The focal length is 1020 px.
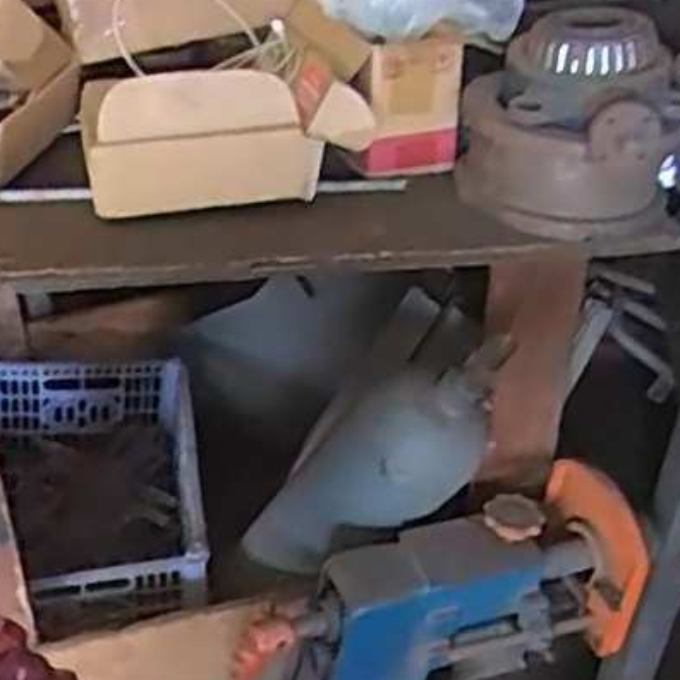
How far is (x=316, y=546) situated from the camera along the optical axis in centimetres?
122.6

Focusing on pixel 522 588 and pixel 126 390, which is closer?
pixel 522 588

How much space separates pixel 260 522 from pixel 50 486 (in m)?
0.43

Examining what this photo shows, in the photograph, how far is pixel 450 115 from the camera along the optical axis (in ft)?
3.58

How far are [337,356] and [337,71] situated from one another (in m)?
0.64

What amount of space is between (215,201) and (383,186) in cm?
20.3

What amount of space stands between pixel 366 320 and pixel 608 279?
0.38 m

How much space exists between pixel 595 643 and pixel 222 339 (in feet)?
2.94

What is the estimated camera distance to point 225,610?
1248mm

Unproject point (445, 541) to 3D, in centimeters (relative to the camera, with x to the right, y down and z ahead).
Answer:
(11.7, 22.4, 111.9)

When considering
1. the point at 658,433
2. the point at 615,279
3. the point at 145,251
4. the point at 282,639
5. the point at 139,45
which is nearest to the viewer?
the point at 145,251

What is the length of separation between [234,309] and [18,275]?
886 mm

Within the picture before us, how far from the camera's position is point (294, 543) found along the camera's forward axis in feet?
4.12

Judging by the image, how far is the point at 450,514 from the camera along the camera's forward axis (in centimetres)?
115.7

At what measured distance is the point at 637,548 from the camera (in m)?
1.12

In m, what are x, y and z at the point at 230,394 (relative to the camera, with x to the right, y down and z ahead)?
(-0.193, 0.096, 1.806)

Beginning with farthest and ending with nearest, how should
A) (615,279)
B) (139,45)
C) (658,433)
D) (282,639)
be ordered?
(658,433) → (615,279) → (139,45) → (282,639)

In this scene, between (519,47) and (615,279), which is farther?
(615,279)

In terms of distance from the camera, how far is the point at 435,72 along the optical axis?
105.9 cm

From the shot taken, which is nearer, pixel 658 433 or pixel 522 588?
pixel 522 588

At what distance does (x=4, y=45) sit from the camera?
3.223 ft

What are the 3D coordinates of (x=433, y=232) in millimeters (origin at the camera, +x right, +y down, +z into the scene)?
(89, -101, 969)

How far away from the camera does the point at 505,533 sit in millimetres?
1104
